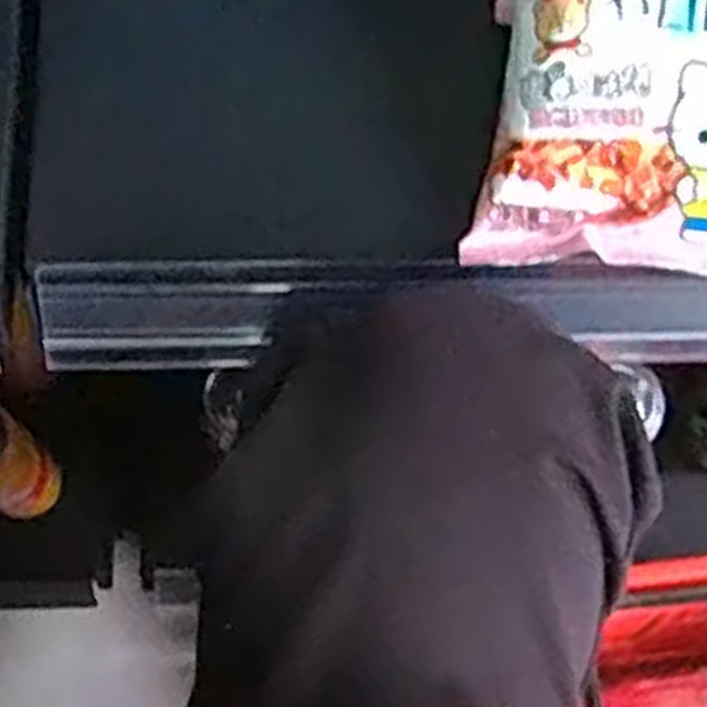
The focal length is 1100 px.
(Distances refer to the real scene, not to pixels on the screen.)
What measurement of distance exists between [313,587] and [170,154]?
0.252 m

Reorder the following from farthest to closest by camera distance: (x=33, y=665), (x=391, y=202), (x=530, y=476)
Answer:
(x=33, y=665) → (x=391, y=202) → (x=530, y=476)

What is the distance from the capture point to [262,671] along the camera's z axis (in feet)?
1.227

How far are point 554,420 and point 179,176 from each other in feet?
0.827

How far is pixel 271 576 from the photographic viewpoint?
0.381 meters

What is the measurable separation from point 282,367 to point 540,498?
0.108m

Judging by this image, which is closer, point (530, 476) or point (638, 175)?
point (530, 476)

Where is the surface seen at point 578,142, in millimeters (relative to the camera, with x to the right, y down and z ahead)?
(86, -81, 436)

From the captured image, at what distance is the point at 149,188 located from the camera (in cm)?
53.7

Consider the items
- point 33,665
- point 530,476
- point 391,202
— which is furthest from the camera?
point 33,665

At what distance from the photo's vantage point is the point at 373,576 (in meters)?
0.361

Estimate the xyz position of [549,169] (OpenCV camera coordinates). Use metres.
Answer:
(0.076, -0.071, 0.439)

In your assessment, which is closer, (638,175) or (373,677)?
(373,677)

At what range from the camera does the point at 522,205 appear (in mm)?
445

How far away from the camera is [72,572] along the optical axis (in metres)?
0.747

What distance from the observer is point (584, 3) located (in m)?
0.427

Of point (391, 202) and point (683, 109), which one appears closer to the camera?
point (683, 109)

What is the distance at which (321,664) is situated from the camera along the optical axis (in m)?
0.365

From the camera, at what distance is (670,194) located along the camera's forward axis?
0.437 metres

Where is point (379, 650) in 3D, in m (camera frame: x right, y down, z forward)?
(0.009, 0.098, 0.361)

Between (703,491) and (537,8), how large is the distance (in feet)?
1.438

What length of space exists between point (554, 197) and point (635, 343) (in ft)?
0.261

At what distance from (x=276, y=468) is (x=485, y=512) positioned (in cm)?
7.9
